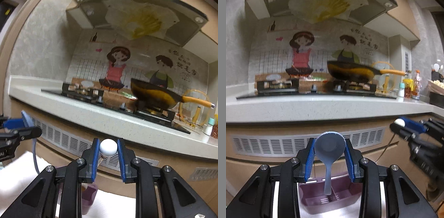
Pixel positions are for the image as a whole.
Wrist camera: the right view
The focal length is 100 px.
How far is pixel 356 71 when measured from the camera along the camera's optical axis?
47.2 centimetres

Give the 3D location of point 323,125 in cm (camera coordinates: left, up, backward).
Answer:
(3.3, -4.6, -28.7)

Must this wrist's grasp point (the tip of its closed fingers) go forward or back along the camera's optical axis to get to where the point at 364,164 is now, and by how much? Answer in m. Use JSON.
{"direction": "back", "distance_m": 0.060}

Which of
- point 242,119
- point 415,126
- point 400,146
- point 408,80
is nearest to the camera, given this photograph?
point 415,126

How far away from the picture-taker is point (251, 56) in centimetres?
54.5

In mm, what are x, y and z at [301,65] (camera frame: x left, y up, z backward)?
(252, 338, -717)

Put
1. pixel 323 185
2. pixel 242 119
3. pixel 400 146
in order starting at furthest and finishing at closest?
pixel 400 146 → pixel 323 185 → pixel 242 119

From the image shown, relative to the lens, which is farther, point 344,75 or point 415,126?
point 344,75

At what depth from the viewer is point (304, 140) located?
27.9 cm

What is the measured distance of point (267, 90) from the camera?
1.289 feet

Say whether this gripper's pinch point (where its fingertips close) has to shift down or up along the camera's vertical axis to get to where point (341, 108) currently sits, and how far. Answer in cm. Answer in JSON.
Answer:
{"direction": "up", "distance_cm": 4.2}

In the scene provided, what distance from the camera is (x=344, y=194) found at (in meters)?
0.28

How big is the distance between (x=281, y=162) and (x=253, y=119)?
7.16 inches

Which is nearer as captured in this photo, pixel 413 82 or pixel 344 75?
pixel 344 75

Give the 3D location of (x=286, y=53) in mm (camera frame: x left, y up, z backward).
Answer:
(366, 434, -650)

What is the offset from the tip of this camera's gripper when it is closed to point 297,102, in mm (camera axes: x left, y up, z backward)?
(78, 57, -95)

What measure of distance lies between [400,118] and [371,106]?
13.6cm

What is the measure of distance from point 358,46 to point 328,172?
38.98 inches

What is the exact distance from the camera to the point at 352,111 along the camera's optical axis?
0.28 m

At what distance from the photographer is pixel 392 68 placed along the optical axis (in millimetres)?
938

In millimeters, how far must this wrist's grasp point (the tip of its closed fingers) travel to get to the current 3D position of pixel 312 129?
161

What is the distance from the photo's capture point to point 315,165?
0.32 m

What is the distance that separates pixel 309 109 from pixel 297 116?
3.3 cm

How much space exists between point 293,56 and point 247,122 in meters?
0.65

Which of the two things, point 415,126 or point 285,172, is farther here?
point 415,126

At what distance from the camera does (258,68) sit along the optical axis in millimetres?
602

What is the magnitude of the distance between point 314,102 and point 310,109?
0.060ft
